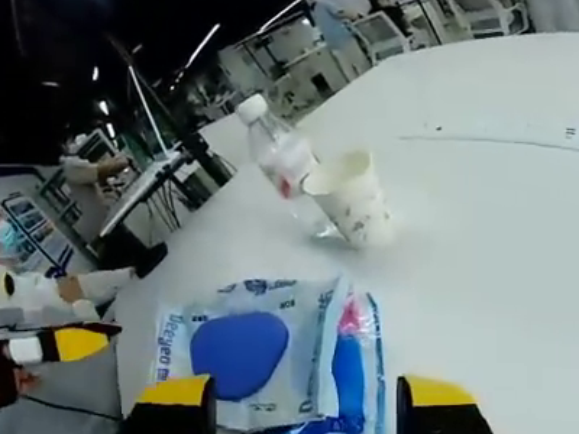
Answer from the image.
**Question:** How do pixel (351, 174) and pixel (530, 391) compare, which is closer to the camera?
**Answer:** pixel (530, 391)

**Question:** Would you say pixel (246, 334) sits under 40cm away from the camera?
**Answer:** yep

**Question:** how far apart pixel (62, 201) and pixel (281, 20)
**Answer:** 478.7cm

